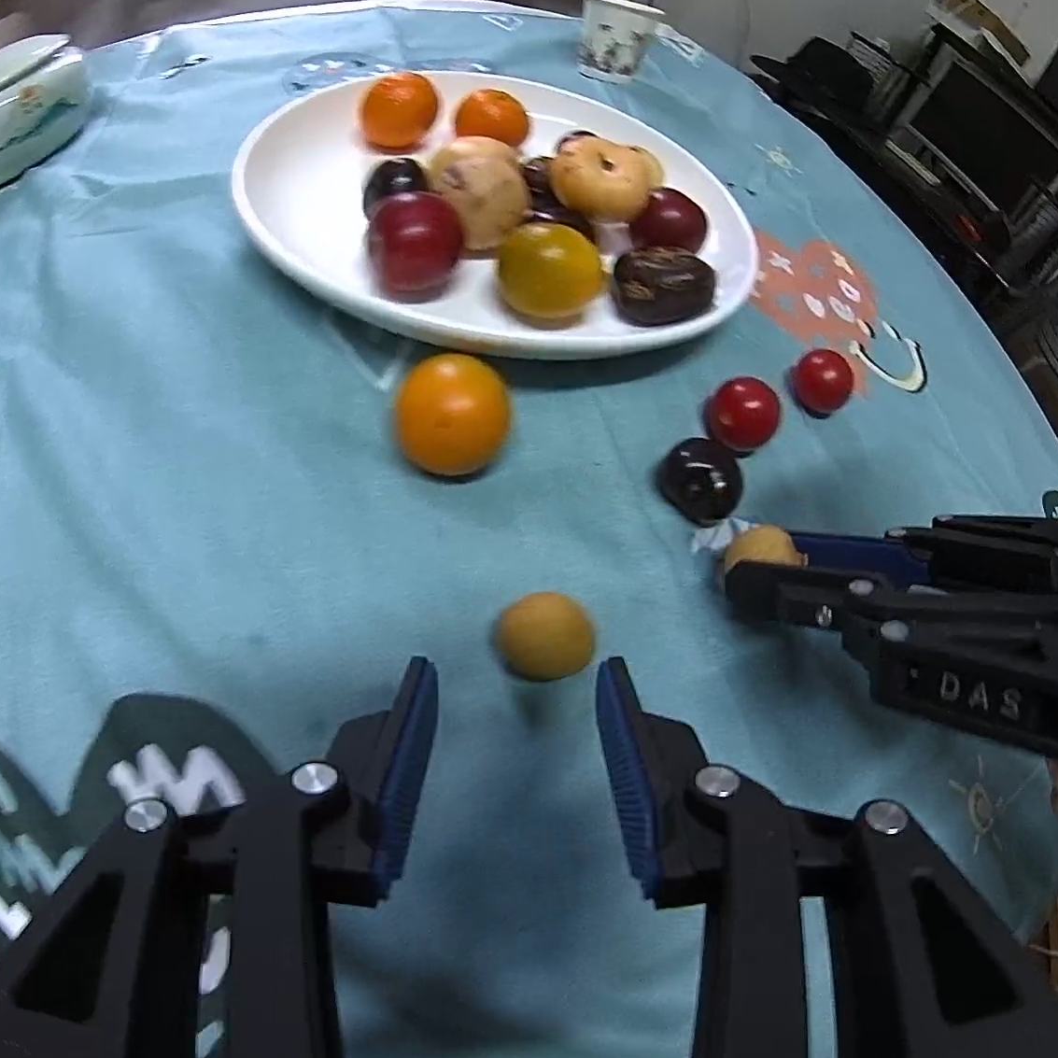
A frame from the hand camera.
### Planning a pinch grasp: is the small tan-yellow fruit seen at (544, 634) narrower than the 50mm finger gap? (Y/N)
Y

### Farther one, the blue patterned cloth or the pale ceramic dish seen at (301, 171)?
My answer is the pale ceramic dish.

